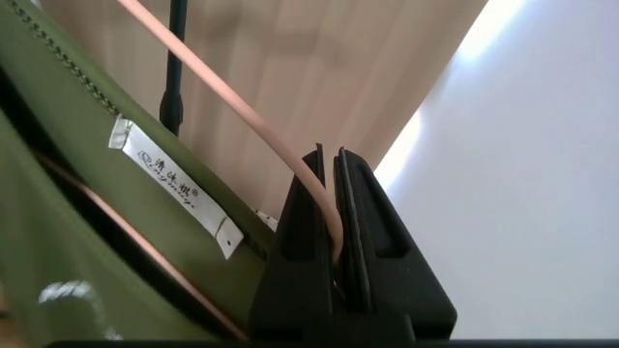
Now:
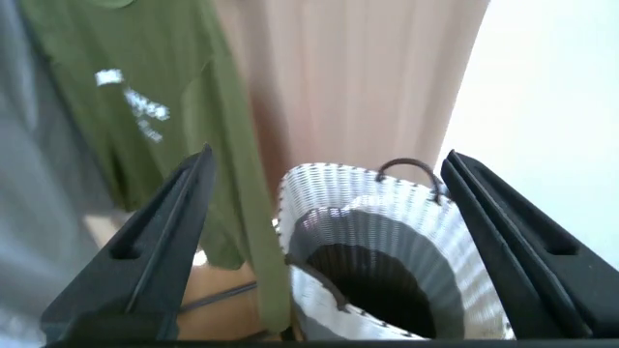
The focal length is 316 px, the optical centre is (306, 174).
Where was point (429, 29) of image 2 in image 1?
[369, 117]
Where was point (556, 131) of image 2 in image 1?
[436, 235]
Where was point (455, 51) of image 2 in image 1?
[384, 140]
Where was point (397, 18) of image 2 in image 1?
[345, 100]
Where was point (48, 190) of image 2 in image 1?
out of view
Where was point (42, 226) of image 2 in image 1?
out of view
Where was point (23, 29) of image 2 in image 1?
out of view
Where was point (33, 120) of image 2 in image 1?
out of view
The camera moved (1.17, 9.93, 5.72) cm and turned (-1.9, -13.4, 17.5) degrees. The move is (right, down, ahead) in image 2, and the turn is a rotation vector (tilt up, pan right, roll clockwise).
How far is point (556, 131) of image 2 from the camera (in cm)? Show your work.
Match in image 1: (436, 235)
Lens distortion: small
Without the rotation = (436, 235) rotated by (1.9, 13.4, -17.5) degrees = (545, 172)
Parallax in y = 172 - 131 = 41 px
Pixels from centre = 172 - 174 = -2 px
Depth = (focal length × move down - pixels from centre × move ahead) / parallax = (316 × 9.93 - (-2) × 5.72) / 41 = (3137.88 - (-11.44)) / 41 = 3149.32 / 41 = 76.8 cm
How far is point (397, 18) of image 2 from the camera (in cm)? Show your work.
Match in image 1: (345, 100)
Lens distortion: small
Without the rotation = (345, 100) rotated by (1.9, 13.4, -17.5) degrees = (395, 65)
Parallax in y = 65 - 18 = 47 px
Pixels from centre = 65 - 174 = -109 px
Depth = (focal length × move down - pixels from centre × move ahead) / parallax = (316 × 9.93 - (-109) × 5.72) / 47 = (3137.88 - (-623.48)) / 47 = 3761.36 / 47 = 80.0 cm
